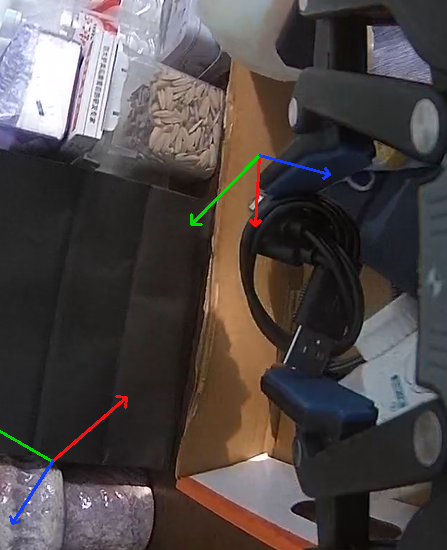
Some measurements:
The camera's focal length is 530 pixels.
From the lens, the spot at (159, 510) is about 47 cm away.
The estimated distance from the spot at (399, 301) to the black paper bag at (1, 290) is 31 cm.
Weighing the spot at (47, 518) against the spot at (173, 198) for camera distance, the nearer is the spot at (47, 518).
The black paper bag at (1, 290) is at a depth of 40 cm.
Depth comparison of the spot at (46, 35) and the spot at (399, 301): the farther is the spot at (46, 35).
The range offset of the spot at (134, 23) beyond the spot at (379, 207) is 29 cm.
